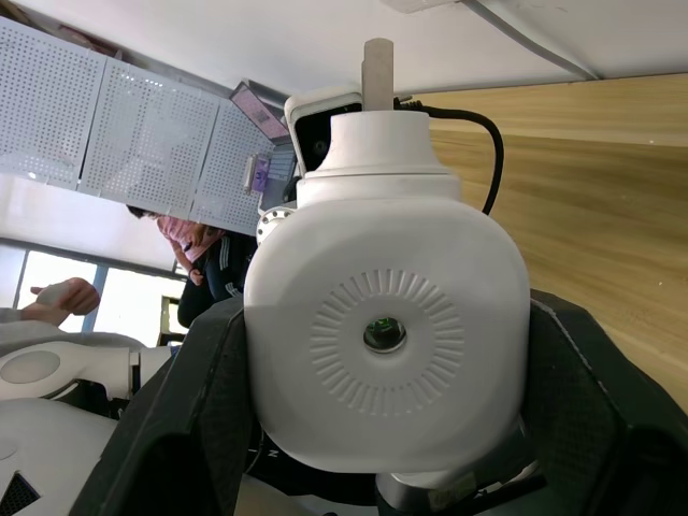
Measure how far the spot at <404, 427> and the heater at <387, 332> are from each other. ~2.0 cm
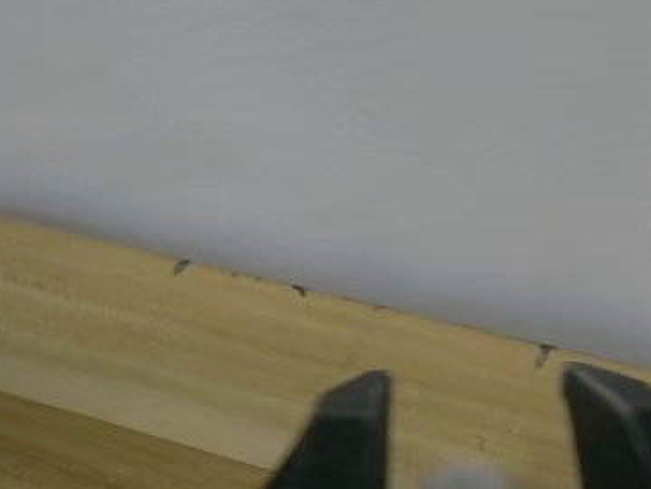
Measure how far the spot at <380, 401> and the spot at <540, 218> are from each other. ~11.6 cm
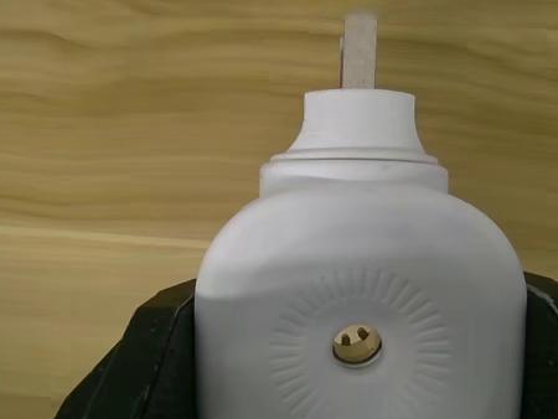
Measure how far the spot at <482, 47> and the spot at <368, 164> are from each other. ~11.0 cm
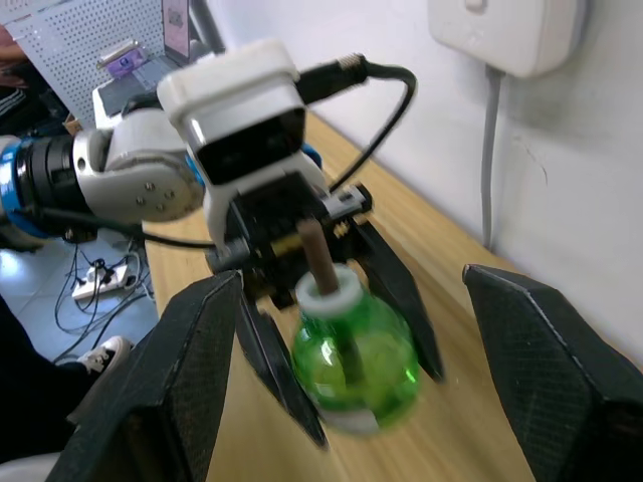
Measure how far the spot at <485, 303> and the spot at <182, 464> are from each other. ~7.2 cm
